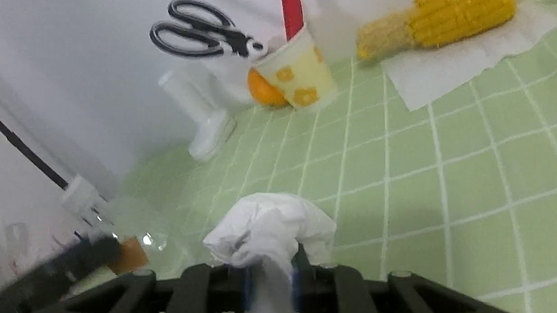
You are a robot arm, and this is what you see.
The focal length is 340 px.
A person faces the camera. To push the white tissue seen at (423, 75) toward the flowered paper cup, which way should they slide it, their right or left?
right

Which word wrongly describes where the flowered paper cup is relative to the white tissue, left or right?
right

